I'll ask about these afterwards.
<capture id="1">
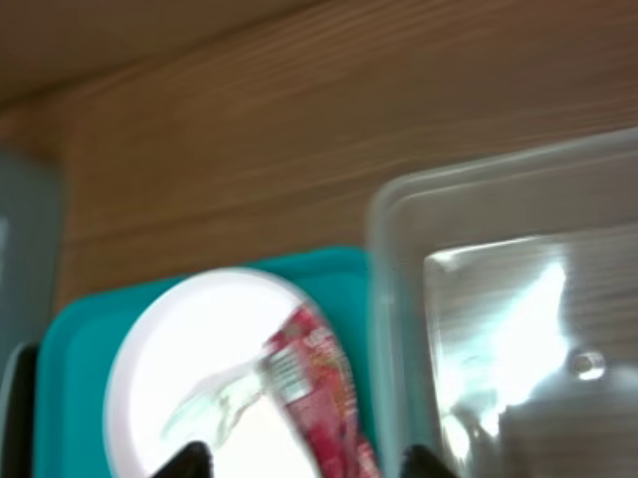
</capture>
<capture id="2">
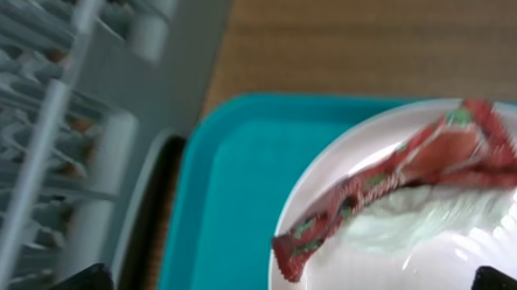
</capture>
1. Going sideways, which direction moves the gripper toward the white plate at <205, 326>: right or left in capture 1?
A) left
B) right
A)
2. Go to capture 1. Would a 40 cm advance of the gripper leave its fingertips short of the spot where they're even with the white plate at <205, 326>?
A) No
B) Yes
A)
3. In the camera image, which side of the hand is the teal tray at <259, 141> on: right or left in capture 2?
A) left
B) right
A)
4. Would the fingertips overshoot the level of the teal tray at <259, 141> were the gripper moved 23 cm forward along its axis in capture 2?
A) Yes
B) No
A)
